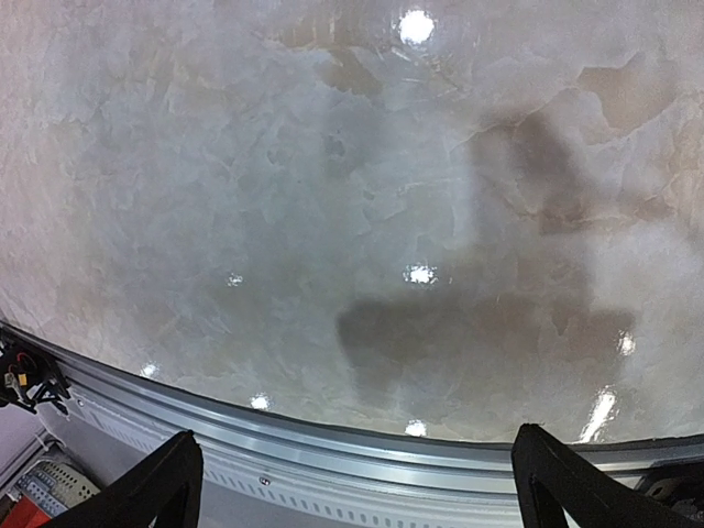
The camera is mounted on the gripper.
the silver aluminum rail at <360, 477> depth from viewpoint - 246 mm
